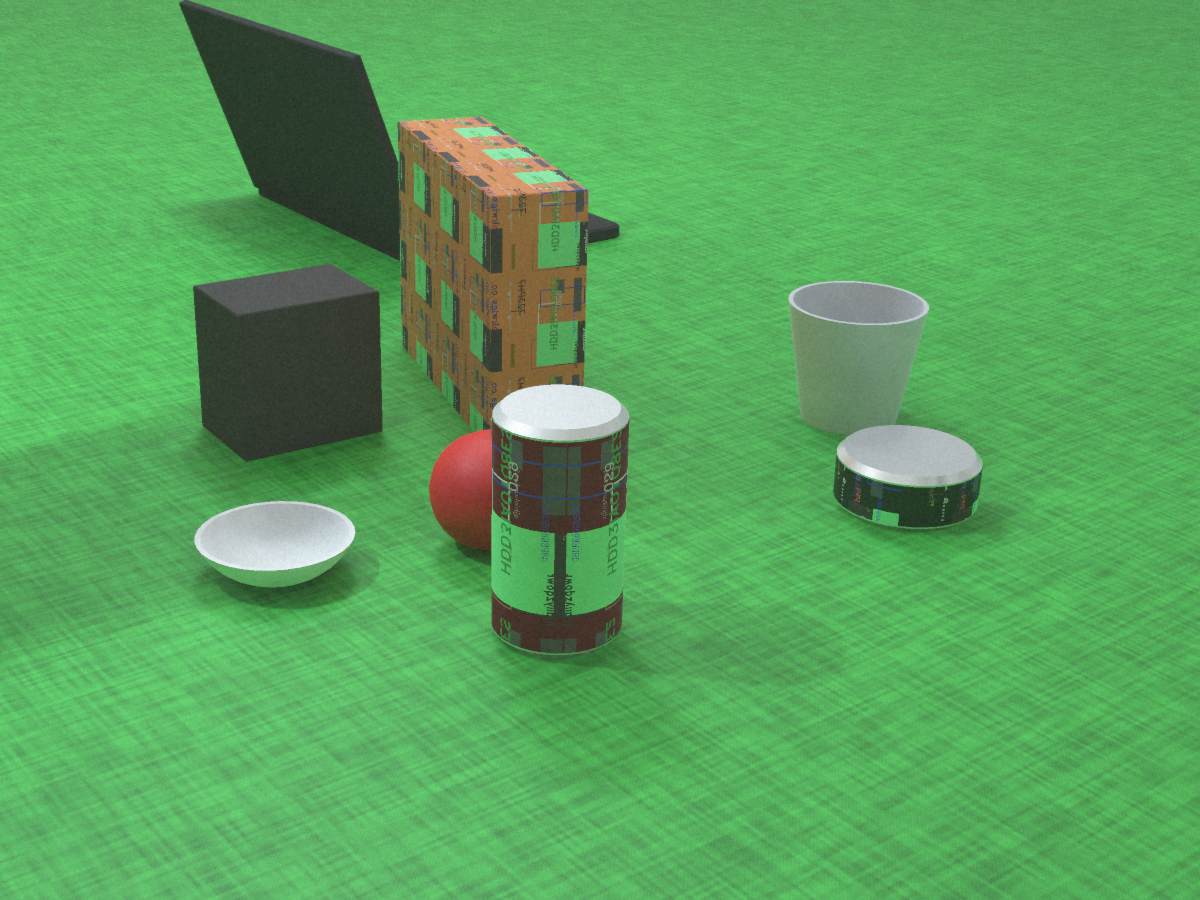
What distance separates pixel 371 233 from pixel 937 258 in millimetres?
488

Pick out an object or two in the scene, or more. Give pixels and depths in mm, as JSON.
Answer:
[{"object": "box", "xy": [489, 264], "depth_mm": 1040}, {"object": "laptop", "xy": [310, 126], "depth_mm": 1446}]

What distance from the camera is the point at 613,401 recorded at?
84.0 cm

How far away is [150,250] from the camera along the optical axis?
1.462m

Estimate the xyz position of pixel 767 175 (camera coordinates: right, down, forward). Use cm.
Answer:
(17.0, -27.8, 175.8)

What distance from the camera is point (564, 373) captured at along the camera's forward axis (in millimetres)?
1084

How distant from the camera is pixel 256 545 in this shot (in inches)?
37.31

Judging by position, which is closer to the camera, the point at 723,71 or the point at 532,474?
the point at 532,474

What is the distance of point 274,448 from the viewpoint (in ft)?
3.512

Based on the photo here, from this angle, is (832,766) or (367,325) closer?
(832,766)

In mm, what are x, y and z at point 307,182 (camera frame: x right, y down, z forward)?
(-257, -235, 1521)

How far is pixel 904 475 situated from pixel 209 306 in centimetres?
43.0

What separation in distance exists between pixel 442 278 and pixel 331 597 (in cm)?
30.4

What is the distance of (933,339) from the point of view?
130.7 cm

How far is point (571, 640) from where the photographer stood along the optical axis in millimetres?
846

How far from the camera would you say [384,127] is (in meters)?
1.349

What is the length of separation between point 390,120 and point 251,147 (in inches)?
14.99

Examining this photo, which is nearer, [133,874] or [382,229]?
[133,874]
